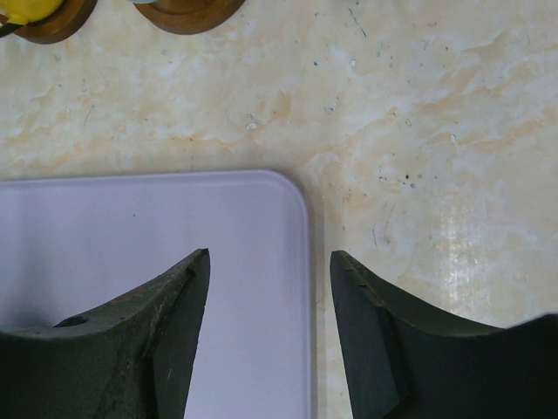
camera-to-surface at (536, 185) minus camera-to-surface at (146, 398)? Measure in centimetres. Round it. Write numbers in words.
thirteen centimetres

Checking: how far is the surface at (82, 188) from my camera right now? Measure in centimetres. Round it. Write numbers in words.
twenty-eight centimetres

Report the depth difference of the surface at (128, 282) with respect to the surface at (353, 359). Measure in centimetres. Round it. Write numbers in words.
seventeen centimetres

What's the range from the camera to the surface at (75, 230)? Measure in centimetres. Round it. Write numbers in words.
twenty-nine centimetres

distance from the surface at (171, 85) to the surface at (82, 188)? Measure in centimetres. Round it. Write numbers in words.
eleven centimetres

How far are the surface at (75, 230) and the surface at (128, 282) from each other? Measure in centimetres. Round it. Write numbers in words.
seven centimetres

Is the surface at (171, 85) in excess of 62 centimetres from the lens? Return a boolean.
false

